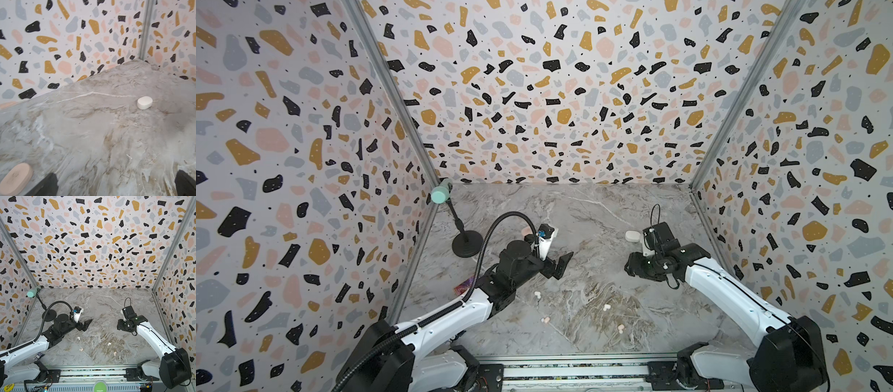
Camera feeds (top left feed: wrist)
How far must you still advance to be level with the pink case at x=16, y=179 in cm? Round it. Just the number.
10

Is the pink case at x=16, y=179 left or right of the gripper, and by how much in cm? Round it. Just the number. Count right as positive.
-20

